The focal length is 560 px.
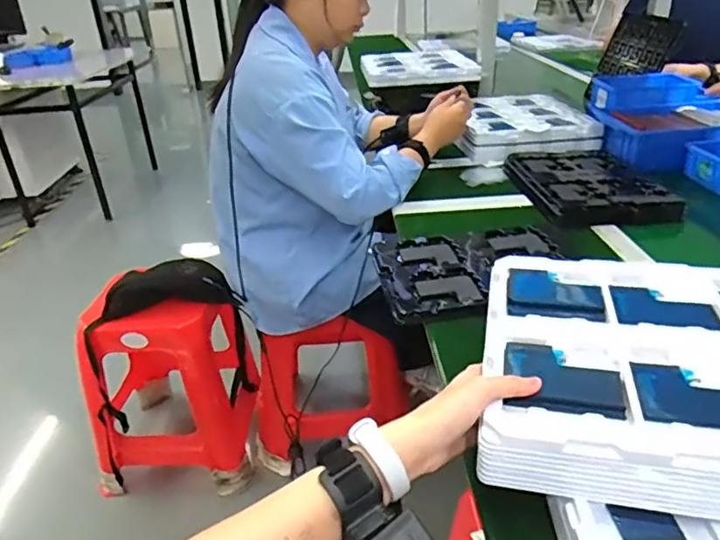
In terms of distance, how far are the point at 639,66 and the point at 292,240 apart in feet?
3.720

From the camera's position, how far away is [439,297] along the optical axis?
0.749 meters

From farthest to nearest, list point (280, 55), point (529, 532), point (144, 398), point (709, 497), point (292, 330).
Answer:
point (144, 398) → point (292, 330) → point (280, 55) → point (529, 532) → point (709, 497)

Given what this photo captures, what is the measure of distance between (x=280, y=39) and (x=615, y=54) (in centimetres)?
109.5

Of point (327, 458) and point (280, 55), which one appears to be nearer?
point (327, 458)

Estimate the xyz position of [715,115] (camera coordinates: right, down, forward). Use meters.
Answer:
(0.778, -0.338, 1.236)

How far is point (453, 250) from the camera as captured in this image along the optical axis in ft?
2.807

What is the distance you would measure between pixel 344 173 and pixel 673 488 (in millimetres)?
732

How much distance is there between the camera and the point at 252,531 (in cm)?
37.1

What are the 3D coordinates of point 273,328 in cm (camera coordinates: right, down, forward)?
(-19.1, 12.9, 125.0)

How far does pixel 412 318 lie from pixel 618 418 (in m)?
0.320

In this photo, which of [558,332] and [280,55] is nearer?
[558,332]

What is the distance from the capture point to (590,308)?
564 mm

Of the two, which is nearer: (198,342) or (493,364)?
(493,364)

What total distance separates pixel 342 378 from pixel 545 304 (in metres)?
1.242

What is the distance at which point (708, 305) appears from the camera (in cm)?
55.6

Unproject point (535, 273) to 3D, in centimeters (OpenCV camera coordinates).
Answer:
(19.5, 0.3, 62.6)

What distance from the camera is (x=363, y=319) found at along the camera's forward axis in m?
1.237

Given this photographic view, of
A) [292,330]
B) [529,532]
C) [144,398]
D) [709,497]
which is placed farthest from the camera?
[144,398]

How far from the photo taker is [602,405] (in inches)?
17.46

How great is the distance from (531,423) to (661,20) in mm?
1497

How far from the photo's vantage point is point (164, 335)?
1.242 m

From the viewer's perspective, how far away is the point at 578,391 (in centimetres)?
45.7
